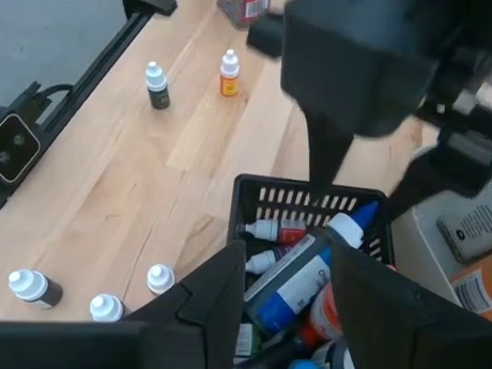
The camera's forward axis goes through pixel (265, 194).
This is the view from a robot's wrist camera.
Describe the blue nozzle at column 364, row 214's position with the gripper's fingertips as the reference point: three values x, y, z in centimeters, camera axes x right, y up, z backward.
[6.2, 0.5, -13.7]
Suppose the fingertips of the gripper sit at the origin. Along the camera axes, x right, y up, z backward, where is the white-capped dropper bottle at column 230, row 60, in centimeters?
[-4.1, 14.6, -21.9]
